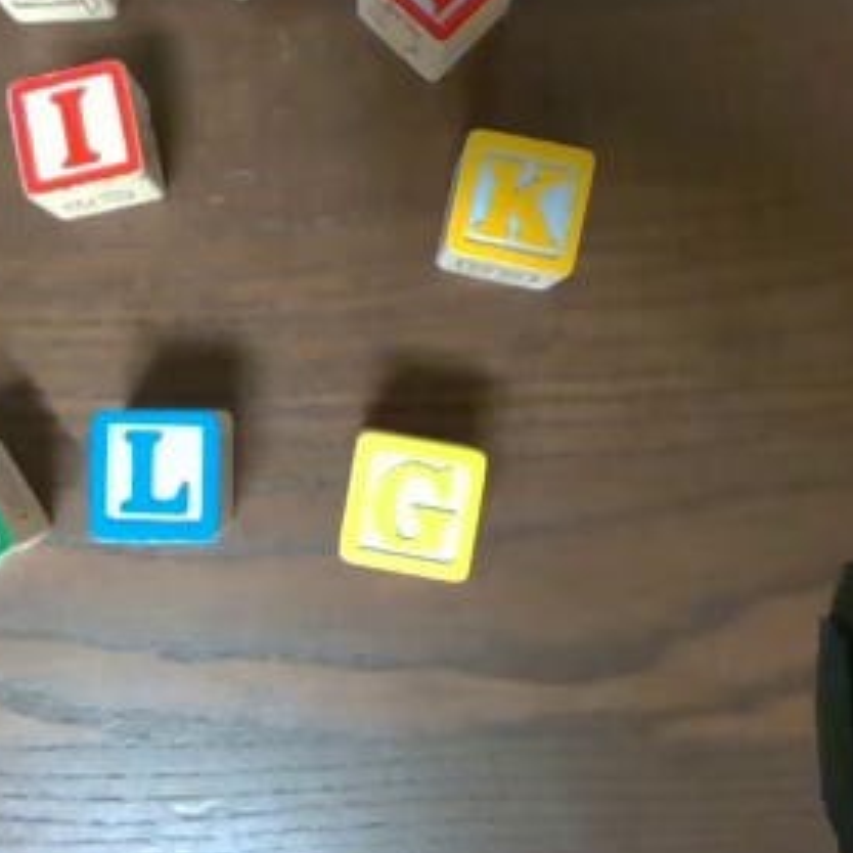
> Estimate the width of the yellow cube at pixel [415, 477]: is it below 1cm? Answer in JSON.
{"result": false}
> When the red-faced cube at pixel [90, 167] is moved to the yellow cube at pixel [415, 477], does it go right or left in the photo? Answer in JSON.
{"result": "right"}
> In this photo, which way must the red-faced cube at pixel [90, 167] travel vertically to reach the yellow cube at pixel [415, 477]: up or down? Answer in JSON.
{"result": "down"}
